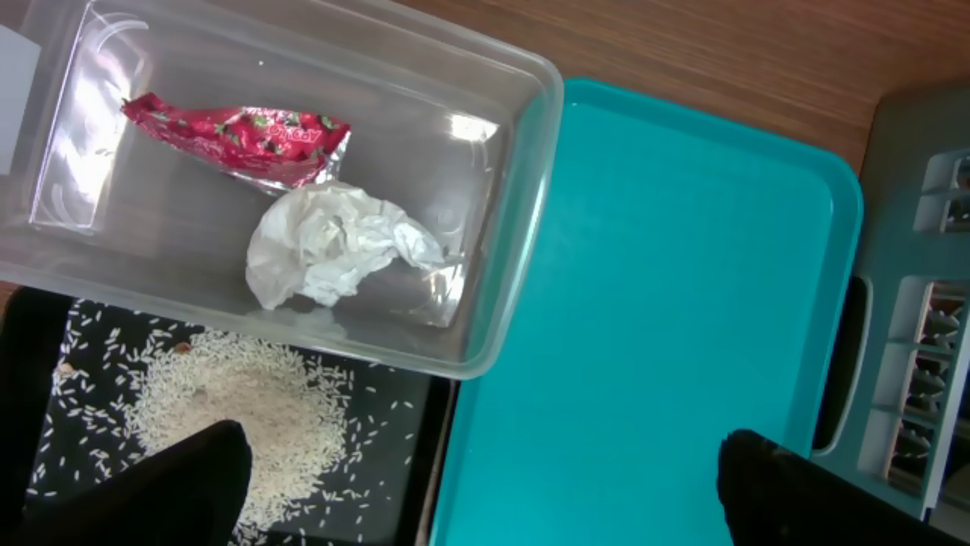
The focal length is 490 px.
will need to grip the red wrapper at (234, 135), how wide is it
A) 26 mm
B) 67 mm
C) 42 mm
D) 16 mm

C

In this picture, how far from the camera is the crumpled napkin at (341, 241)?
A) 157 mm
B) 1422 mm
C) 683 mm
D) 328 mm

D

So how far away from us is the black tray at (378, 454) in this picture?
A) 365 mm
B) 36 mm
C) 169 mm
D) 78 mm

A

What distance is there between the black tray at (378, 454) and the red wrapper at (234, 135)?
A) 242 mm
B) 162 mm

A

